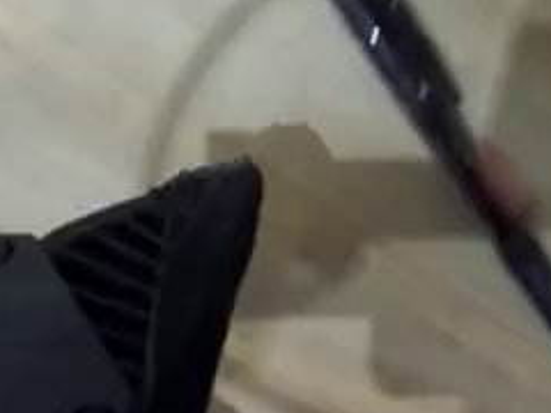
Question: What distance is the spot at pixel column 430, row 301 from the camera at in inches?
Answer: approx. 9.9 inches

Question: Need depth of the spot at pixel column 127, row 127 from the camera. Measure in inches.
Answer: approx. 10.1 inches

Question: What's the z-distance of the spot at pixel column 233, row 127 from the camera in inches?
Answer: approx. 9.9 inches

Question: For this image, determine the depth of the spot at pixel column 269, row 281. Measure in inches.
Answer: approx. 10.2 inches

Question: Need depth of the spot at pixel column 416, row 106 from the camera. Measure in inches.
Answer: approx. 9.1 inches

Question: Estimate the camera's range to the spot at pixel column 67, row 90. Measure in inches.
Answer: approx. 10.2 inches

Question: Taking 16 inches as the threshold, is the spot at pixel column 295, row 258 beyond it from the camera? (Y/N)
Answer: N

